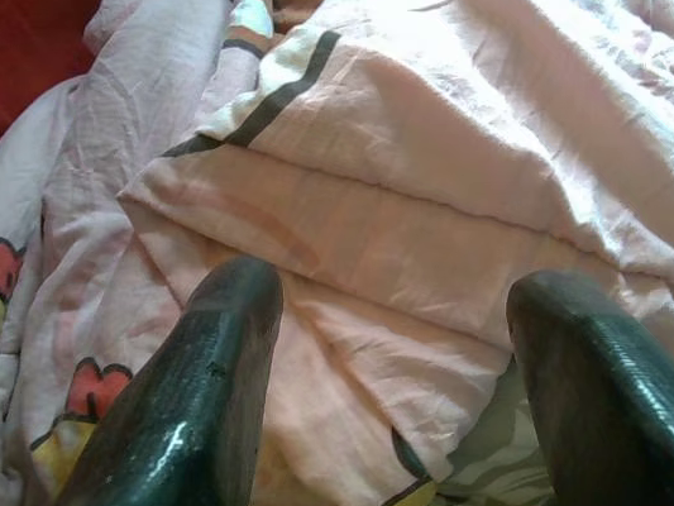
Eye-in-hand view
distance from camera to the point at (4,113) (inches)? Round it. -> 15 inches
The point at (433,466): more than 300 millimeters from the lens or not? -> no
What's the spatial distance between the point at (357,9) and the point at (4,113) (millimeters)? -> 274 millimeters
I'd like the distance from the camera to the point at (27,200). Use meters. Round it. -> 0.33 meters
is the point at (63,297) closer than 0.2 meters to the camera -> no
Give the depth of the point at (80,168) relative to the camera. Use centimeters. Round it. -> 32 centimeters
